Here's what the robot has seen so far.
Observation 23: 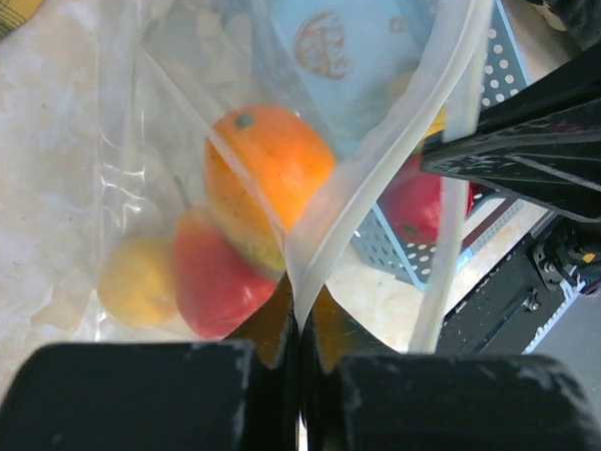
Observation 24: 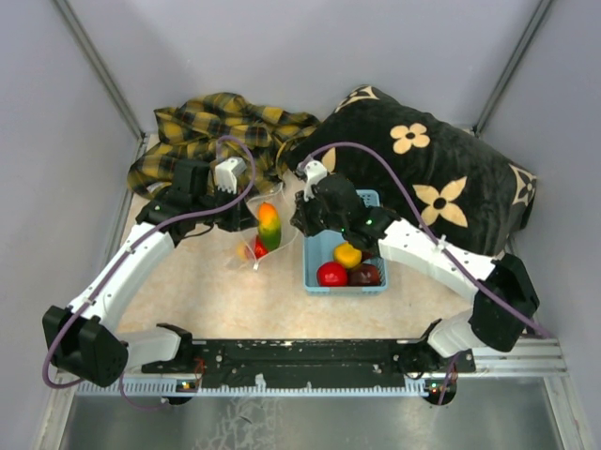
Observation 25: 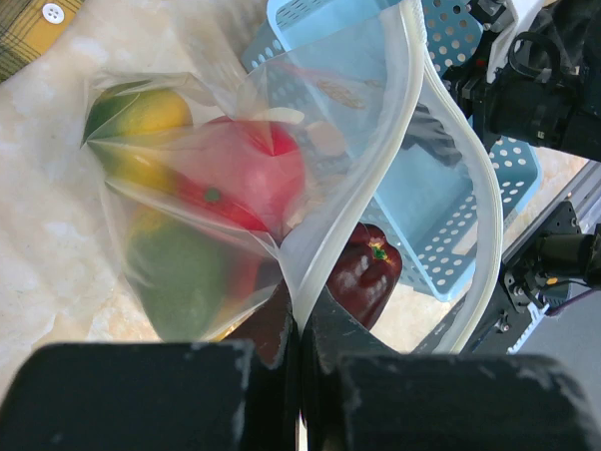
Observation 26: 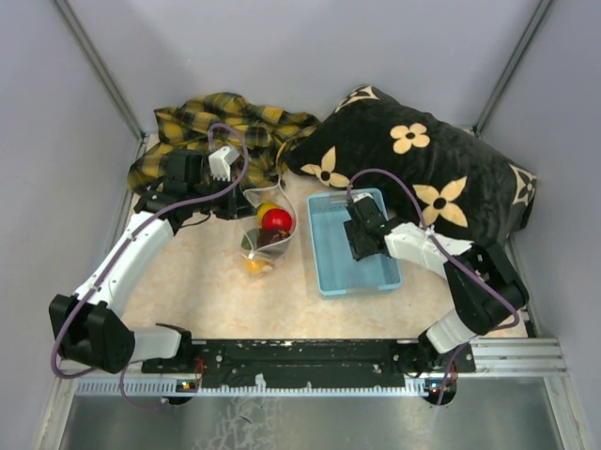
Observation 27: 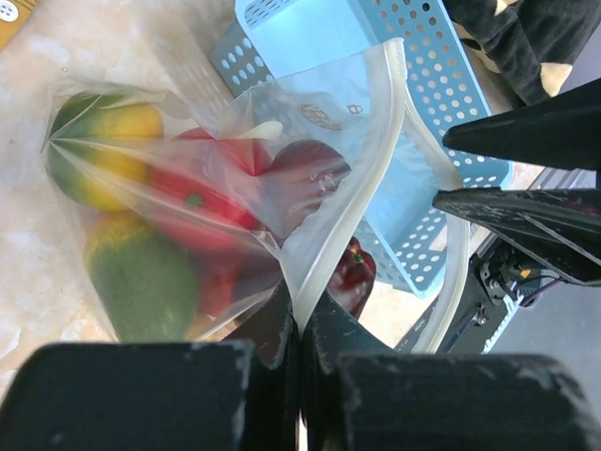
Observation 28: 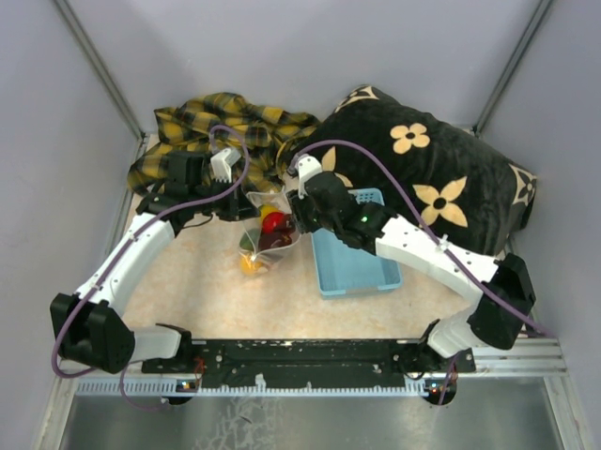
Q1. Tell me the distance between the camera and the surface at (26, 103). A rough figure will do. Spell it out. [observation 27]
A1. twenty-seven centimetres

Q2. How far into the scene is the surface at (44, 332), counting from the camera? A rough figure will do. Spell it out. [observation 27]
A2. twenty-seven centimetres

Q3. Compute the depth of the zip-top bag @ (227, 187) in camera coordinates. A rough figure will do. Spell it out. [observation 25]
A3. twenty-two centimetres

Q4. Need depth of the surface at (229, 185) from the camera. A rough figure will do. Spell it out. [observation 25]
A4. twenty-two centimetres

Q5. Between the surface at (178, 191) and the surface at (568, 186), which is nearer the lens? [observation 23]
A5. the surface at (568, 186)

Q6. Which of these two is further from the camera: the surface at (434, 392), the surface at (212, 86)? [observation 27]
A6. the surface at (212, 86)

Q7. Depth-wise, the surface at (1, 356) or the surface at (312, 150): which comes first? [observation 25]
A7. the surface at (312, 150)

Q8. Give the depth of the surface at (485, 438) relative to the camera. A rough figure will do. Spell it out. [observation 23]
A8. three centimetres

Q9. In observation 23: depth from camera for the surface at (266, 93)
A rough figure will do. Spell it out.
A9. thirty-three centimetres

